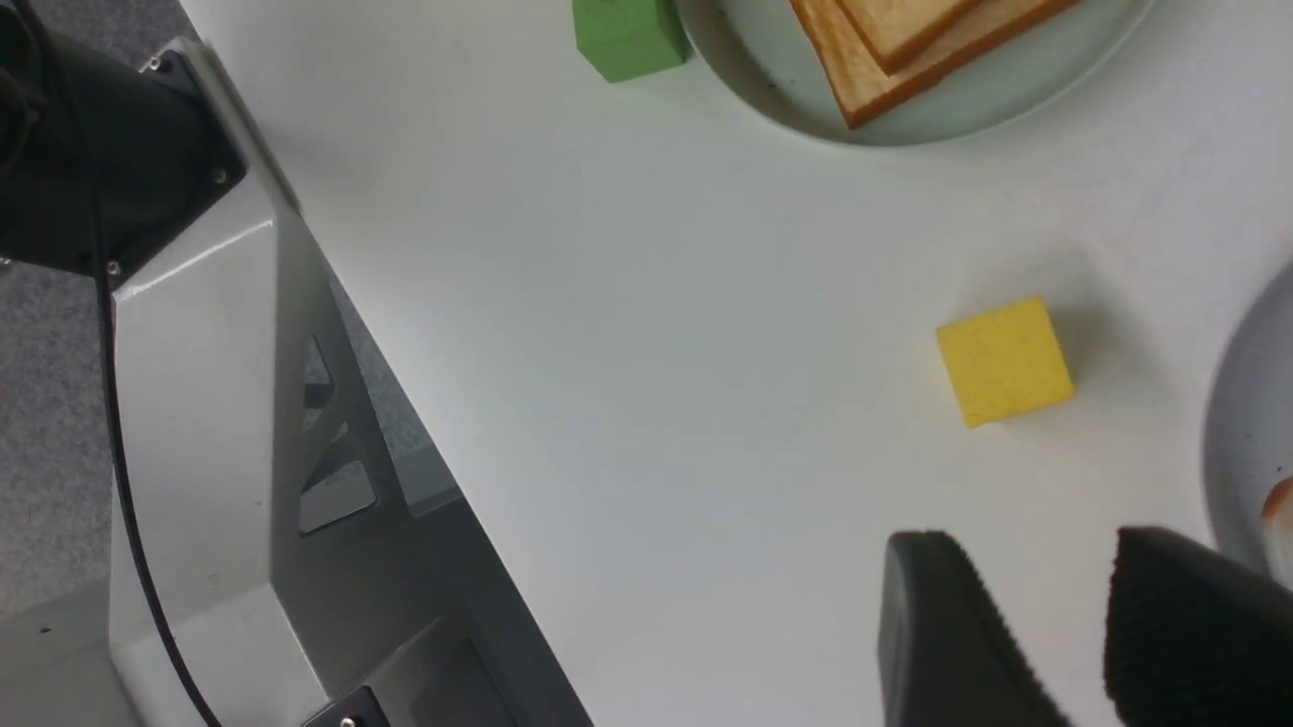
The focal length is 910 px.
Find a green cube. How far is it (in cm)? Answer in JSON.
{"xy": [630, 38], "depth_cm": 35.5}
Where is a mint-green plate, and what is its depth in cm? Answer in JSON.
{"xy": [752, 43], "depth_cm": 36.8}
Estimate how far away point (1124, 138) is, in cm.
32.5
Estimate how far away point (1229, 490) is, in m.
0.30
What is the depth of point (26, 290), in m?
1.53
